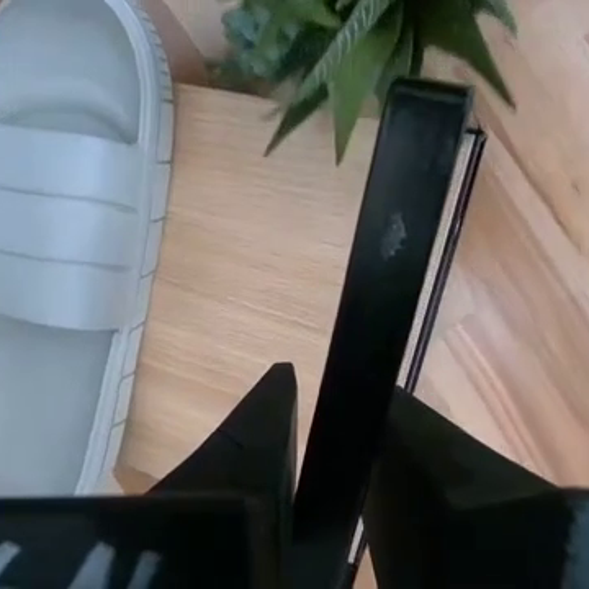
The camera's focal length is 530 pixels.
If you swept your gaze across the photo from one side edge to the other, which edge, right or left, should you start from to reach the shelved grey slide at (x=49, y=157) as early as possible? left
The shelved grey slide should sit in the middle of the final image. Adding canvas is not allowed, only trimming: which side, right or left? right
